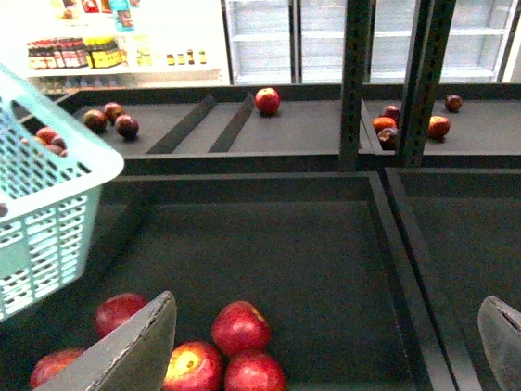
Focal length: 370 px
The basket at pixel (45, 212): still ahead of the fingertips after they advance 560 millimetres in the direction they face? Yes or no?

no

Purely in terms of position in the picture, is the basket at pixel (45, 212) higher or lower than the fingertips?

higher

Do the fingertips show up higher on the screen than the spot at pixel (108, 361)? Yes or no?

yes

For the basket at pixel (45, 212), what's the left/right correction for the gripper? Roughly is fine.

276 millimetres to the left

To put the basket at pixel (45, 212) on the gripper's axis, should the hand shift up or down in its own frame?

down

